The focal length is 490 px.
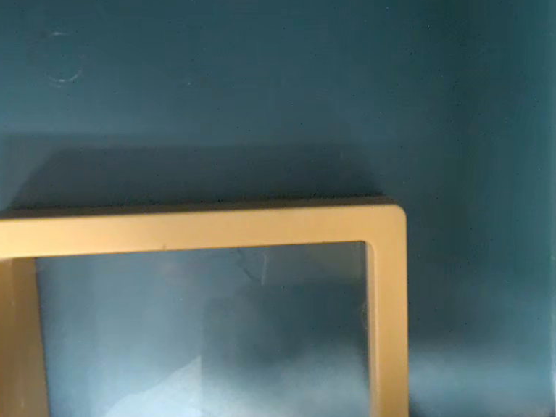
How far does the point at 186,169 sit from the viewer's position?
120mm

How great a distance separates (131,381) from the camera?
120mm

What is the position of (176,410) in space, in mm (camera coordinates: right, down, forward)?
(-22, 43, 119)

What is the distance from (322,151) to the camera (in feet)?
0.384

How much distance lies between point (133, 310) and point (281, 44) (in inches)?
2.58

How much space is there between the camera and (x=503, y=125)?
112 millimetres

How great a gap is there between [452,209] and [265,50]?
57 mm

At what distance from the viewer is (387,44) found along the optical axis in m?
0.114

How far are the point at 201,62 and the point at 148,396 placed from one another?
72 mm

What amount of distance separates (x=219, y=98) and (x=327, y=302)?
5.1 cm

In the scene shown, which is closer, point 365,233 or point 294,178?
point 365,233

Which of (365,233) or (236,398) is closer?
(365,233)

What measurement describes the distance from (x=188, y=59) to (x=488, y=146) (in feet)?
0.242

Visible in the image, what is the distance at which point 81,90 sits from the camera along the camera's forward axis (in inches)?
4.72

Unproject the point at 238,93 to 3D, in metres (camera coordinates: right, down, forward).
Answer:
(-0.008, -0.025, 0.118)

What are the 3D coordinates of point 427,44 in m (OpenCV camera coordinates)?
(0.037, -0.037, 0.113)

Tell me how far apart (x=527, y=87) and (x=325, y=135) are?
0.052 meters

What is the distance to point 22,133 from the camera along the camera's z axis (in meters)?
0.121

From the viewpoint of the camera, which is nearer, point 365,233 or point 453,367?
point 365,233

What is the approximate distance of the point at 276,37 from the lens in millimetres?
116

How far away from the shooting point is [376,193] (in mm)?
116
